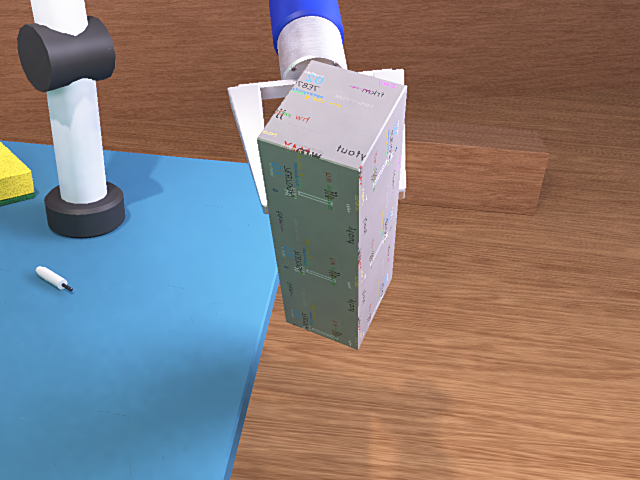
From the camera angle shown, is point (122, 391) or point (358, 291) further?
point (122, 391)

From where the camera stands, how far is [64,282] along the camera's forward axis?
25.98 inches

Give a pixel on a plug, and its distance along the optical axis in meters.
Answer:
[53,278], 0.659 meters

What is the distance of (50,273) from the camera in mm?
665

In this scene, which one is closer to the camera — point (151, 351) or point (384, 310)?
point (151, 351)

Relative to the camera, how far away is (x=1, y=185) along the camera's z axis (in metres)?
0.783

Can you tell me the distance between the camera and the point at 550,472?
5.078 ft

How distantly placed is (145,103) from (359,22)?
1.100 metres

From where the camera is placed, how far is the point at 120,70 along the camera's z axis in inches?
121.34

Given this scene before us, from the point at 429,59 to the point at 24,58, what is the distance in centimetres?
315.8

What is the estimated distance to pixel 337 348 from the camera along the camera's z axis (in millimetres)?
1879

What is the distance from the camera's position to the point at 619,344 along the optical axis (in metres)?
1.972

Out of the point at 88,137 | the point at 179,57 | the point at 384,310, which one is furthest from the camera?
the point at 179,57

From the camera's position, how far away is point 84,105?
0.690 meters

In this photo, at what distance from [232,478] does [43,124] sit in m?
2.165

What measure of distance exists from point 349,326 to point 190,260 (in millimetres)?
258

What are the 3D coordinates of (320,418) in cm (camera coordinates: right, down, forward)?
(0.1, 42.5, 164.8)

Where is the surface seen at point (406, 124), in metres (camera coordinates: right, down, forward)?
(0.334, -0.446, 2.674)
